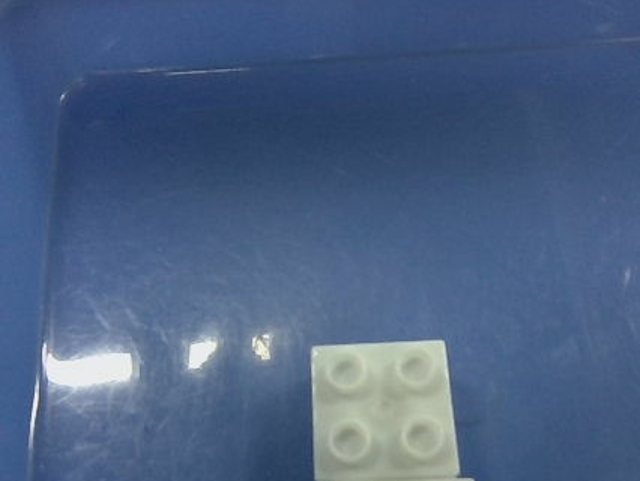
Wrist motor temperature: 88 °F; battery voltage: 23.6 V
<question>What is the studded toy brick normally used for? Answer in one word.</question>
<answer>Building</answer>
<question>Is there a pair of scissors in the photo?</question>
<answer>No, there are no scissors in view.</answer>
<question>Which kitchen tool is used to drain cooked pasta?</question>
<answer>A colander</answer>
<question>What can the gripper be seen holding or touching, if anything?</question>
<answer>Nothing that can be seen</answer>
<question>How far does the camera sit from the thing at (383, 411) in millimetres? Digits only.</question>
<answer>158</answer>
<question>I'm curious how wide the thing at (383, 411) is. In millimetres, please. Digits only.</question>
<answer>32</answer>
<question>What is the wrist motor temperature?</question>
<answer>88 °F</answer>
